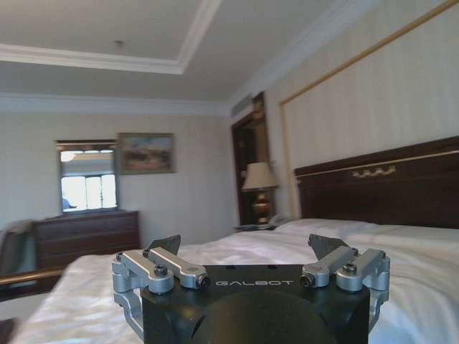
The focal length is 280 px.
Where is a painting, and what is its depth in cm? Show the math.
Position in the image: (145, 153)
Edges: (119, 153), (173, 153)
Size in pixels = 173 − 119 = 54 px
True size ≈ 76.8 cm
Distance = focal length × true size / size in pixels = 280 × 76.8 / 54 = 398.2 cm
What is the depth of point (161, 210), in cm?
414.2
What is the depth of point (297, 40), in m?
2.893
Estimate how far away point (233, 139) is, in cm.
456.0
